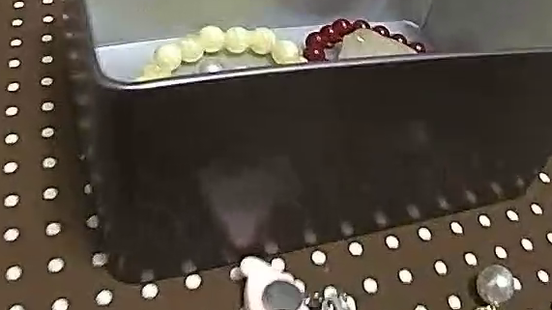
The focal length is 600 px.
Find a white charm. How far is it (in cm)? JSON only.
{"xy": [272, 297], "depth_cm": 15.2}
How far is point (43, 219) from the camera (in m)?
0.16
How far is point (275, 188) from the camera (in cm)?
13.9
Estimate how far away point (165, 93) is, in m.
0.10
